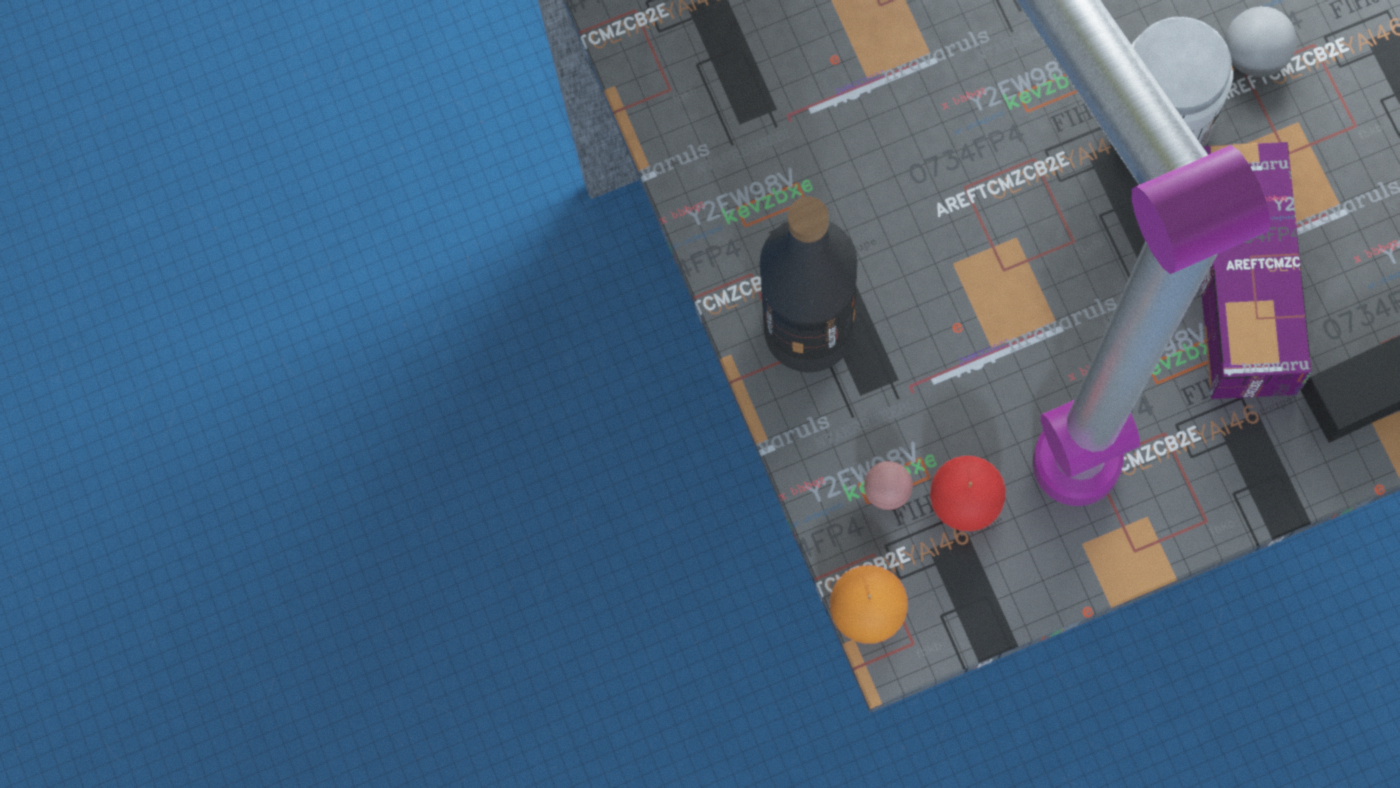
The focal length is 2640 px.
The distance separating the box @ 1259,295 and the bottle @ 808,289 is roughly 0.39 m.
Measured from the camera, point 43,33 is 3.11 m away.
Of point 1102,620 and the box @ 1259,295, the shallower in depth is the box @ 1259,295.
Of the ball @ 1261,41 and point 439,237, the camera is closer to the ball @ 1261,41.
The range from the camera to the bottle @ 808,289 is 2.02 m.
Point 833,332 is at a depth of 2.12 m.
The distance separating point 1102,620 and point 1056,68 is roughly 0.81 m.
